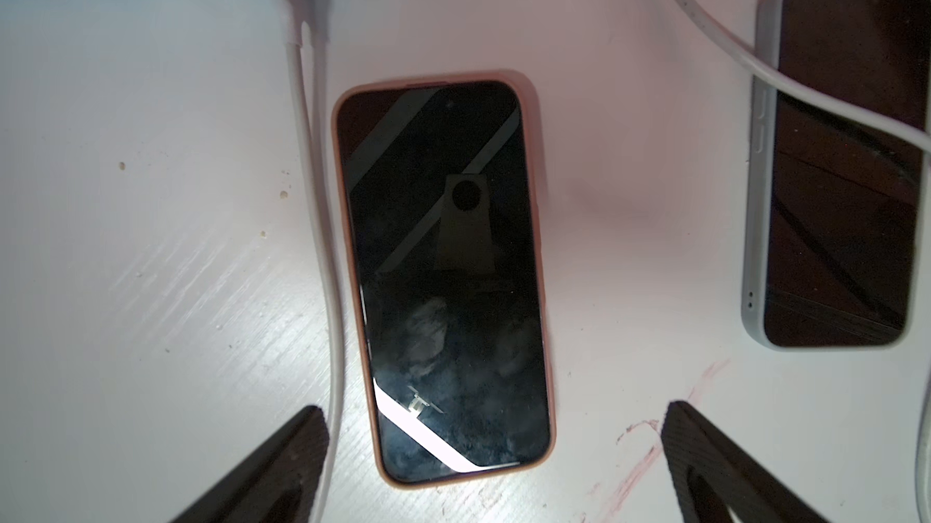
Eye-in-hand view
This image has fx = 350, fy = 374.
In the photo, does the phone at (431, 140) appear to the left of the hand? yes
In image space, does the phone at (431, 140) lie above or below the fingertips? above
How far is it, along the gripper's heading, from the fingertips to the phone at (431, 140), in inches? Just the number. 2.8
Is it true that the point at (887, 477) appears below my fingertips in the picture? yes
